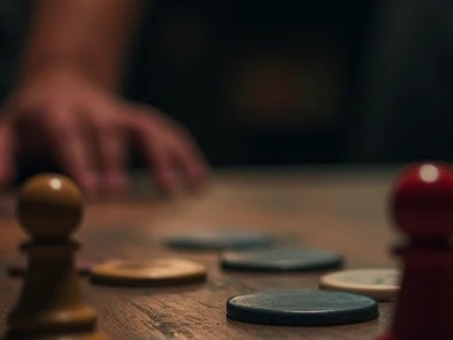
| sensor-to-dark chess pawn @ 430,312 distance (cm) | 35.9 |
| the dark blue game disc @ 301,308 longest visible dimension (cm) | 3.7 |
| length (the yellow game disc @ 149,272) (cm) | 3.4 |
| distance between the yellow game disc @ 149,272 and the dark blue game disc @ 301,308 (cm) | 8.7 |
